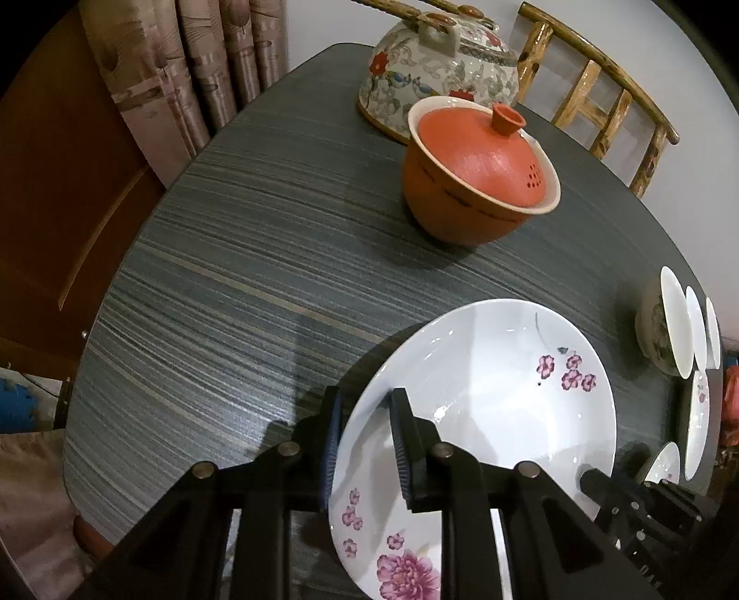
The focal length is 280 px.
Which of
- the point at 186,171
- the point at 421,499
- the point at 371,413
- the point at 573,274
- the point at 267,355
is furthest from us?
the point at 573,274

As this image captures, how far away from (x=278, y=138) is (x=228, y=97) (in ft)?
1.630

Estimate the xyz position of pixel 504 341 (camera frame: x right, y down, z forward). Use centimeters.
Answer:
(7.6, 1.3, 14.2)

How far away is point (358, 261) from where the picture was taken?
0.161 meters

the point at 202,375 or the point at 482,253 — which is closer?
the point at 202,375

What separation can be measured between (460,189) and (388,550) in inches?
6.89

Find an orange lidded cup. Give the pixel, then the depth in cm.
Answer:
(475, 185), 10.6 cm

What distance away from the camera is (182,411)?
0.125 metres

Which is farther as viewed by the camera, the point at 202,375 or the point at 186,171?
the point at 186,171

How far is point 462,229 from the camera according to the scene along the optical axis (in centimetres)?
13.5

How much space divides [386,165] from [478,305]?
0.126 meters

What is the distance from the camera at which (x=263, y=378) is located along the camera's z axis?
13.7 cm

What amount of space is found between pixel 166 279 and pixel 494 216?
185 millimetres

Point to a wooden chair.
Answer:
[600,93]

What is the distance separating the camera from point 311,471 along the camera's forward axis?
0.236ft

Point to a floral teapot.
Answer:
(439, 65)

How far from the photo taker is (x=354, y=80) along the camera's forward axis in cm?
22.0

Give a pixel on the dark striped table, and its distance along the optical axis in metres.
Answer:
(231, 277), 0.148 metres

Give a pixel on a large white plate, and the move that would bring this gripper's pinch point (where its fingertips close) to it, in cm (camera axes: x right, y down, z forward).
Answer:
(485, 383), offset (6.8, 0.2, 1.6)

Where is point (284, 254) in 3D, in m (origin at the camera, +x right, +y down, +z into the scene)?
(-0.046, -0.037, 0.156)

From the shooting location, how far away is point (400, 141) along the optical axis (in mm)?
193

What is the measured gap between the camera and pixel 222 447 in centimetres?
12.3
